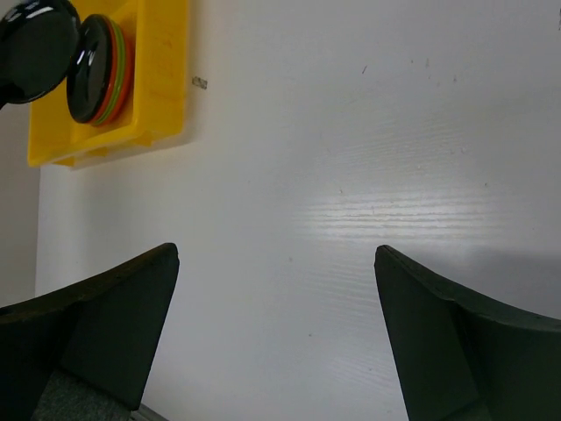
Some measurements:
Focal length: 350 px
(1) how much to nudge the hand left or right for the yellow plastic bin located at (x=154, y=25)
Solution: Left: 13.9 cm
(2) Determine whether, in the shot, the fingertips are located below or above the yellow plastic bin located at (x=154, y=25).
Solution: Below
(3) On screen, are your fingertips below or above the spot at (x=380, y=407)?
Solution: Above
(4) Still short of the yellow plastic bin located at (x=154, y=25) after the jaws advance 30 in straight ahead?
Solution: No
